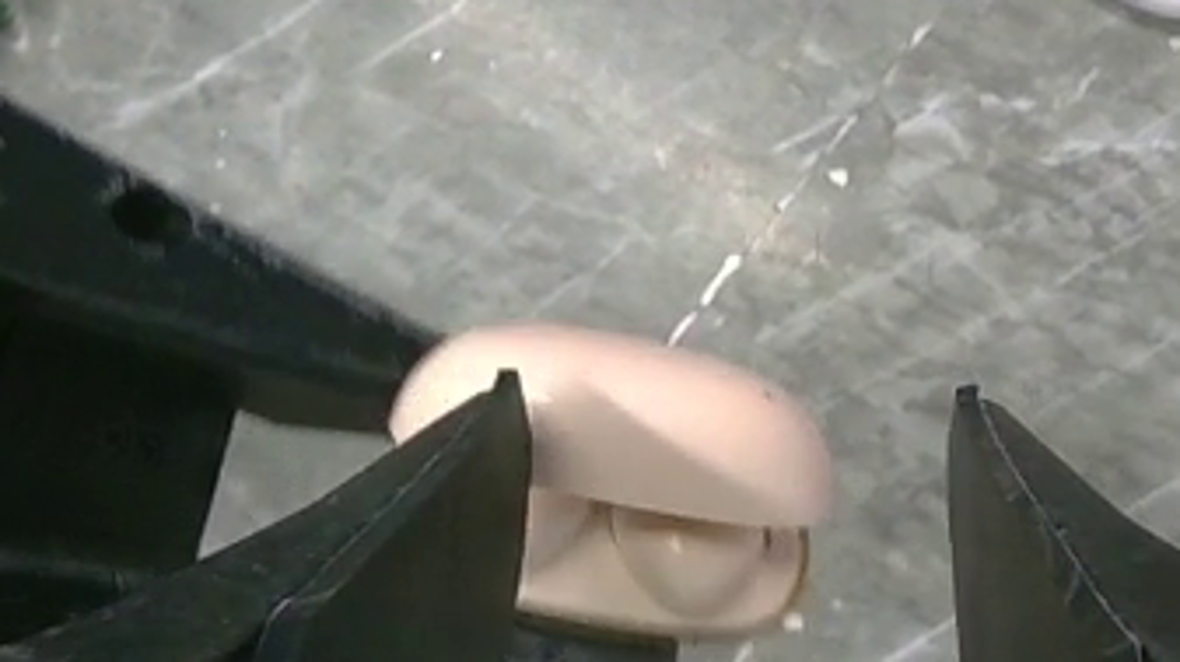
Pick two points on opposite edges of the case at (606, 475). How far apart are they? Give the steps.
Real span ≈ 3.5 cm
Endpoints: (576, 620), (636, 339)
Span in the image = sqrt((636 - 576)^2 + (620 - 339)^2) = 287 px
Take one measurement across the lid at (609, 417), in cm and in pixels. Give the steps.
Real span ≈ 5.2 cm
Endpoints: (412, 371), (828, 468)
Span in the image = sqrt((828 - 412)^2 + (468 - 371)^2) = 427 px
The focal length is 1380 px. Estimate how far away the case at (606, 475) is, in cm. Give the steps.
Depth = focal length * real span / span in the image = 1380 * 3.5 / 287 = 16.8 cm
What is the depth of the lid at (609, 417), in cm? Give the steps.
Depth = focal length * real span / span in the image = 1380 * 5.2 / 427 = 16.8 cm
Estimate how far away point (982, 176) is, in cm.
45.3
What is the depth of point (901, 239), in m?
0.45
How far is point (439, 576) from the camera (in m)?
0.11
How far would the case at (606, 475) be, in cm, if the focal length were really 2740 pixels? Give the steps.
Depth = focal length * real span / span in the image = 2740 * 3.5 / 287 = 33.4 cm
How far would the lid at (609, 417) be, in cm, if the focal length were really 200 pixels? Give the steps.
Depth = focal length * real span / span in the image = 200 * 5.2 / 427 = 2.4 cm
